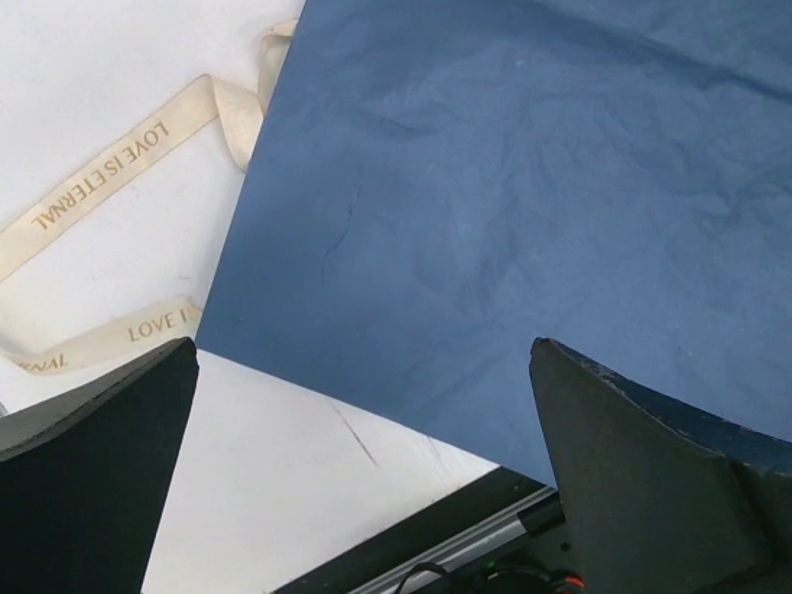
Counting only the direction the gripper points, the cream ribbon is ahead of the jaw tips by 23.4 cm.
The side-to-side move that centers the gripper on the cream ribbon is 9.2 cm to the left.
